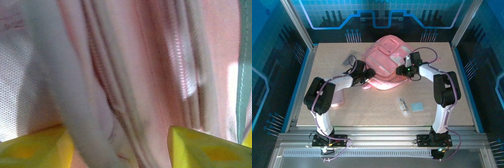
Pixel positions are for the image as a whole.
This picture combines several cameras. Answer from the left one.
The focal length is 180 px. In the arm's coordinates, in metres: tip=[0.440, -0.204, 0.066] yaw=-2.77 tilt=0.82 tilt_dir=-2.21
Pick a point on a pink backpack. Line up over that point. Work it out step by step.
Pink backpack: pixel (146, 51)
Spot straight below the gripper: (120, 134)
Offset right in the image ≈ 0.010 m
Offset up in the image ≈ 0.043 m
Image right, in the arm's axes = (cos(yaw), sin(yaw)) = (cos(-2.77), sin(-2.77)) = (-0.932, -0.363)
Image up, in the arm's axes = (-sin(yaw), cos(yaw)) = (0.363, -0.932)
Move = offset right × image right + offset up × image up = 0.010 × (-0.932, -0.363) + 0.043 × (0.363, -0.932) = (0.006, -0.044) m
Target = tip + move = (0.440, -0.204) + (0.006, -0.044) = (0.446, -0.248) m
Length of the move = √(0.006² + (-0.044)²) = 0.044 m
Lined up before the move (within 0.02 m)? 0.044 ≥ 0.02, so no
